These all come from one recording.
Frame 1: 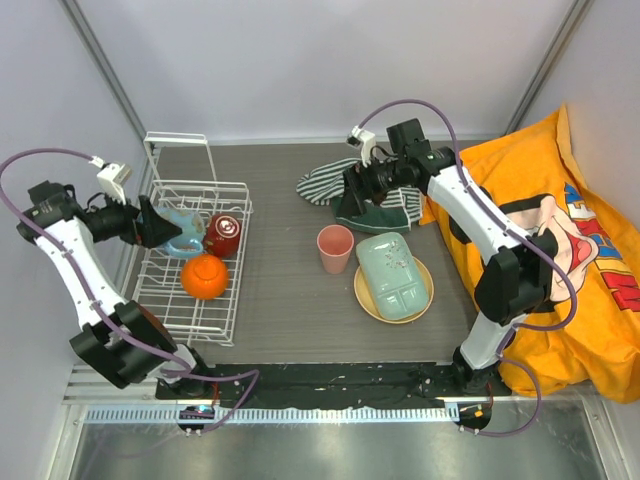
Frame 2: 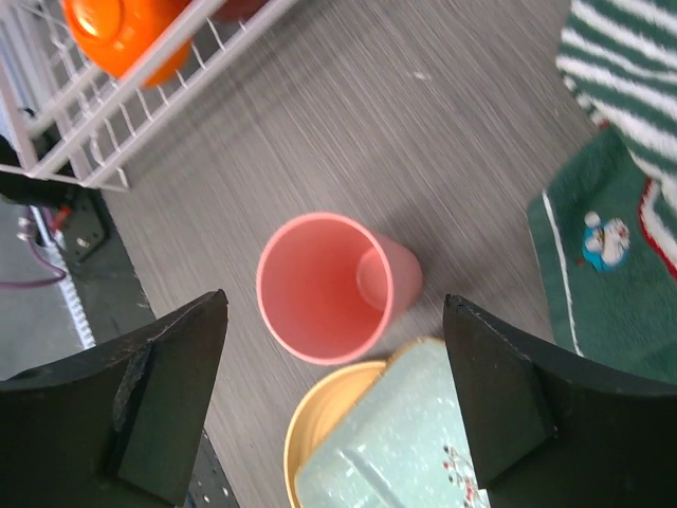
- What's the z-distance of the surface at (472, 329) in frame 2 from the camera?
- 116mm
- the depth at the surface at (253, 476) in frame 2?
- 412mm
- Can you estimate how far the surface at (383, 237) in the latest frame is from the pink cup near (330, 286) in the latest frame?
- 78mm
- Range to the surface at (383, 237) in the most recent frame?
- 261mm
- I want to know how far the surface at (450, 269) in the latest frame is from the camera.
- 334mm
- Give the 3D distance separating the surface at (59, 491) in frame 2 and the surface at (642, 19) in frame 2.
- 339mm
